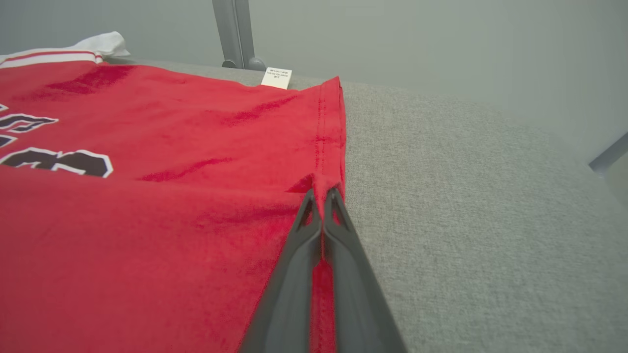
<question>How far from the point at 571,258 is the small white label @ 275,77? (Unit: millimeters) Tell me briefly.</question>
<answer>Around 271 mm, point to point.</answer>
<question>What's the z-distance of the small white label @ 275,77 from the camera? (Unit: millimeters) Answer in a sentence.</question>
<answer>Its depth is about 247 mm.</answer>
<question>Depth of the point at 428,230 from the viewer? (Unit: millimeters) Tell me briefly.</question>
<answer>144 mm.</answer>
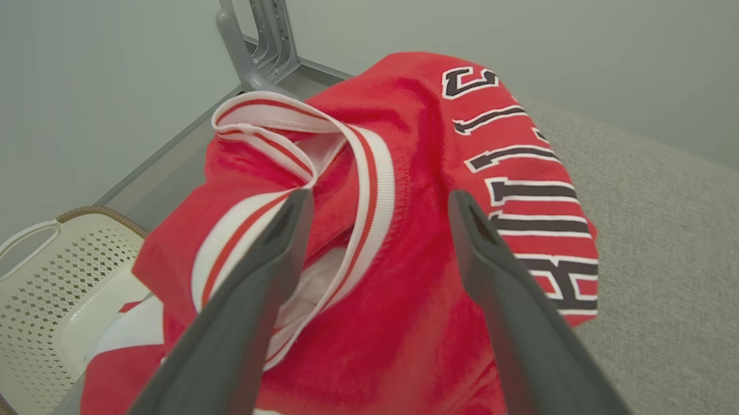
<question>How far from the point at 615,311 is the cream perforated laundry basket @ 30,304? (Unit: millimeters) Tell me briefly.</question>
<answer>Around 781 mm, point to point.</answer>
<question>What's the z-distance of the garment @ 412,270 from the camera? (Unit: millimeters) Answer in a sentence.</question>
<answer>Its depth is about 142 mm.</answer>
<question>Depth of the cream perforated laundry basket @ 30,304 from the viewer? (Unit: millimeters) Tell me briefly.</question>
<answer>538 mm.</answer>
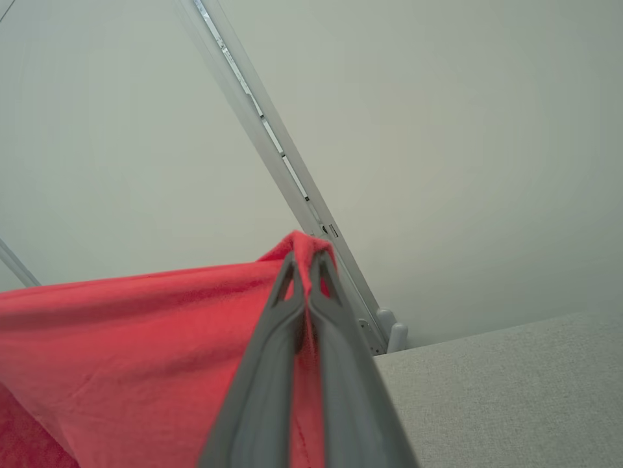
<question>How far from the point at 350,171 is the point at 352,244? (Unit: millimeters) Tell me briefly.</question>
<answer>Around 170 mm, point to point.</answer>
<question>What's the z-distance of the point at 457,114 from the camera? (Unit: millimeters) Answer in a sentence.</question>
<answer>Its depth is about 582 mm.</answer>
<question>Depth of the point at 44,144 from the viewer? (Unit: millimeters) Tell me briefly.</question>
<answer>751 mm.</answer>
